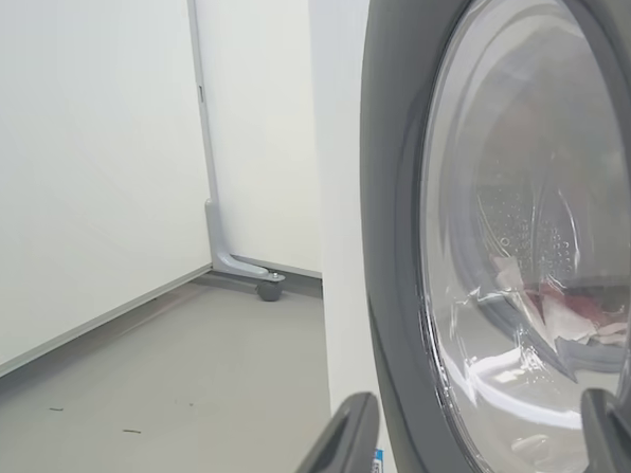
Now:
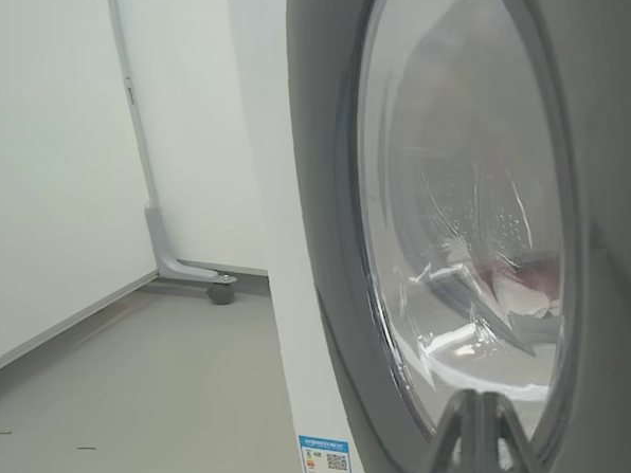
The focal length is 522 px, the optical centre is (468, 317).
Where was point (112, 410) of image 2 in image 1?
[159, 396]
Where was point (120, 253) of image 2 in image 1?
[173, 246]
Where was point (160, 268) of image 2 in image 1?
[214, 261]
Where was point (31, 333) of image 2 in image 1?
[89, 316]
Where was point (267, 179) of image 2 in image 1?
[330, 190]
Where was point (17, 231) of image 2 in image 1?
[85, 218]
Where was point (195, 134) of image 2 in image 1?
[257, 137]
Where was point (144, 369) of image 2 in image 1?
[191, 359]
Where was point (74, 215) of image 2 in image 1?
[138, 206]
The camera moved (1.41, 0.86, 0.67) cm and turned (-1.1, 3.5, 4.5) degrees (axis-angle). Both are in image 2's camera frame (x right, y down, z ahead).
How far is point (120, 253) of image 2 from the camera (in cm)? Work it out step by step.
Same point in image 1: (173, 246)
Lens distortion: small
Corrected for the turn = (173, 246) rotated by (1.1, -3.5, -4.5) degrees = (123, 258)
Shift in y = 258 - 253 = 5 px, too small to triangulate
Estimated depth ≈ 100.6 cm
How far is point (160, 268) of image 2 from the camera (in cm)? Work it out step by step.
Same point in image 1: (214, 261)
Lens distortion: small
Corrected for the turn = (214, 261) rotated by (1.1, -3.5, -4.5) degrees = (169, 271)
Shift in x = 169 - 160 = 9 px, too small to triangulate
Estimated depth ≈ 113.2 cm
